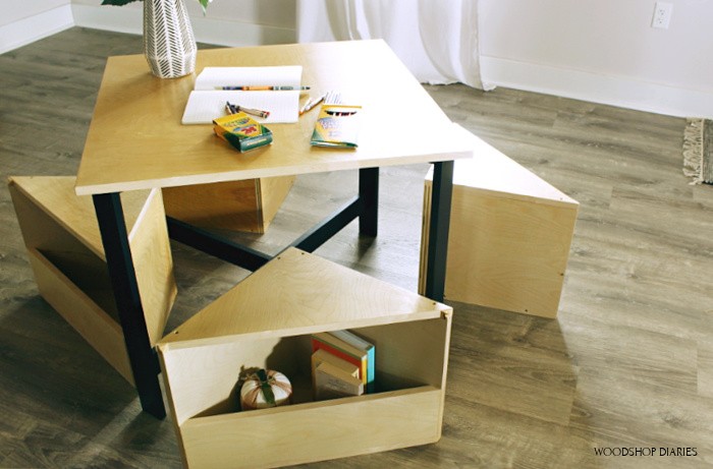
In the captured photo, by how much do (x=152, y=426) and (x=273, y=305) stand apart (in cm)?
45

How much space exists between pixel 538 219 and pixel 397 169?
38.8 inches

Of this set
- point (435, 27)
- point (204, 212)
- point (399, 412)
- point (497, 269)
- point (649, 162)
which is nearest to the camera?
point (399, 412)

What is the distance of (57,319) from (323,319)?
942 millimetres

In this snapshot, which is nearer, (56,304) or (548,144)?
(56,304)

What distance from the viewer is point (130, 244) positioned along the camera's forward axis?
5.65ft

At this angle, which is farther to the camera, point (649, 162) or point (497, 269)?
point (649, 162)

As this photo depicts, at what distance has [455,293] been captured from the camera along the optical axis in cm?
213

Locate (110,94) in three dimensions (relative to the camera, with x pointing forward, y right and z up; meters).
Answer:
(1.83, -0.61, 0.35)

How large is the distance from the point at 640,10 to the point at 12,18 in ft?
10.6

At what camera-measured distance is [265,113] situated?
170 cm

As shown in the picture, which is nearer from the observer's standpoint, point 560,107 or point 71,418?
point 71,418

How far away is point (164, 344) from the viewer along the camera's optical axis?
4.75 ft

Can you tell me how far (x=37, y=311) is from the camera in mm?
2098

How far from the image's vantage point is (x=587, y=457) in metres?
1.66

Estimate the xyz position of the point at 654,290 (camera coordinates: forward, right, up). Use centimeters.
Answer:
(219, 88, -17)

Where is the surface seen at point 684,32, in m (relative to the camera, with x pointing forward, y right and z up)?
(3.21, 1.42, 0.88)

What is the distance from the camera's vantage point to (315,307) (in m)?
1.57

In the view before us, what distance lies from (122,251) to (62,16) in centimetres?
336

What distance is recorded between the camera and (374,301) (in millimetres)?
1578

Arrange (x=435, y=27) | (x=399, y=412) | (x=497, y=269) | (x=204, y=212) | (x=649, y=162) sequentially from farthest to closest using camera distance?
(x=435, y=27) > (x=649, y=162) > (x=204, y=212) > (x=497, y=269) > (x=399, y=412)

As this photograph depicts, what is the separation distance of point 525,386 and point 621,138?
1.62m

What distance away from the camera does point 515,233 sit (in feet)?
6.51
